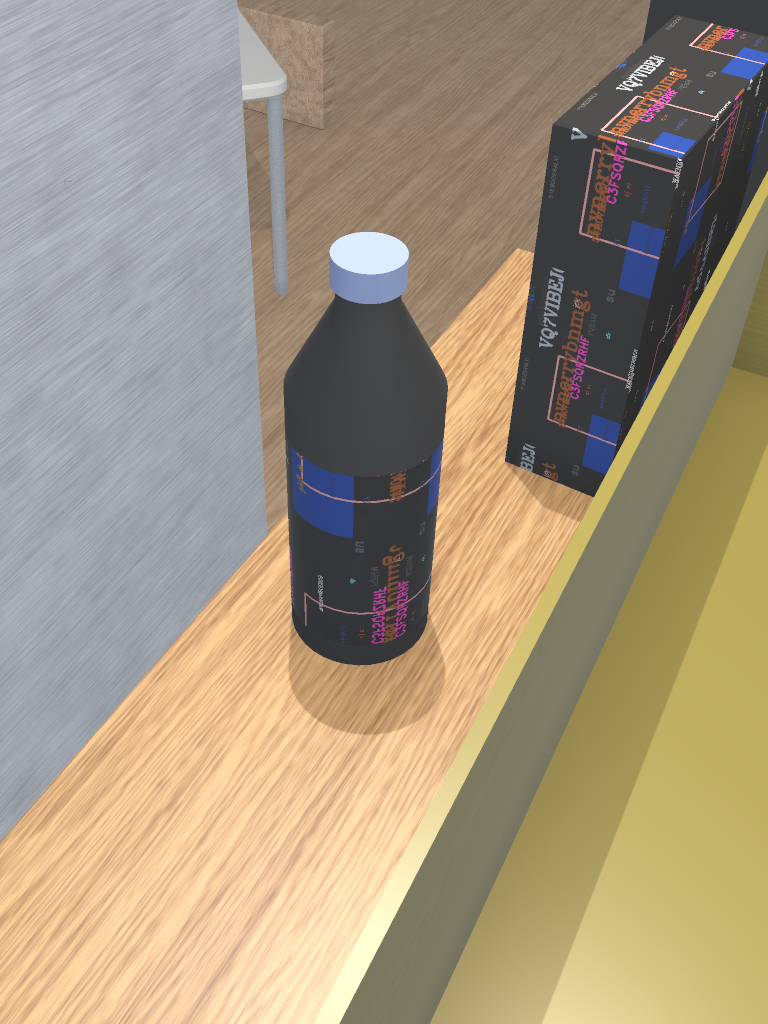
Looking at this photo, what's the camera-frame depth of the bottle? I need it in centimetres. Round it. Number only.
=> 46
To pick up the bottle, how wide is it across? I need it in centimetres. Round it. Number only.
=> 7
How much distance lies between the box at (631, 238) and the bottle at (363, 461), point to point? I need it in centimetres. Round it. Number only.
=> 18
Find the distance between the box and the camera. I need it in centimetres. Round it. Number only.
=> 53
